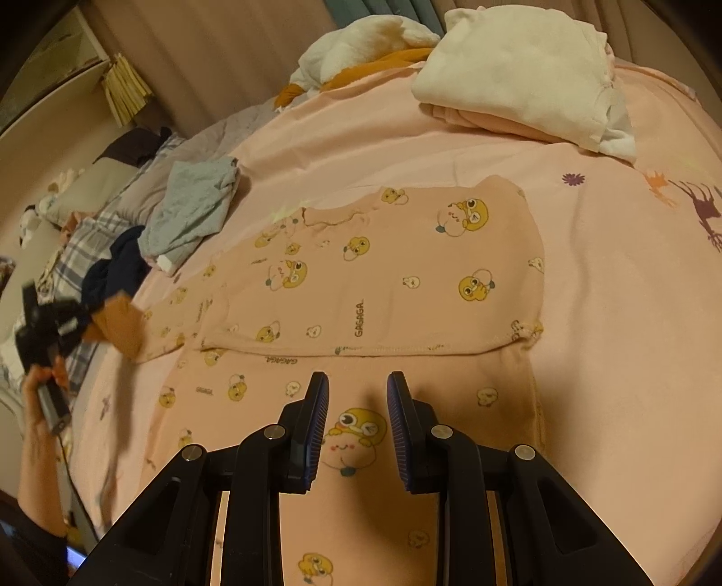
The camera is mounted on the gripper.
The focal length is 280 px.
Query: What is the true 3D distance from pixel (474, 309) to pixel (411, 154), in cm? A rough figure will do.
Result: 26 cm
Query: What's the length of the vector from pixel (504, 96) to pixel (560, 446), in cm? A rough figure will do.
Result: 34 cm
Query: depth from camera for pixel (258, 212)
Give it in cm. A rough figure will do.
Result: 41 cm
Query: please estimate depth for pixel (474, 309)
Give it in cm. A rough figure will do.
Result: 17 cm
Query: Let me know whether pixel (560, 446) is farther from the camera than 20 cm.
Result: no
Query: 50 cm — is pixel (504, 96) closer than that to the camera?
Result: yes
